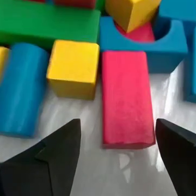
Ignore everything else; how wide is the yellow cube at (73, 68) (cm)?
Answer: My estimate is 3.1 cm.
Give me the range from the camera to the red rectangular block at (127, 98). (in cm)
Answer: Around 10.6 cm.
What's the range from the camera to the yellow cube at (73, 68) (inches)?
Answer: Close to 4.4 in.
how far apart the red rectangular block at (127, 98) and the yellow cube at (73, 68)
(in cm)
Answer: They're about 3.8 cm apart.
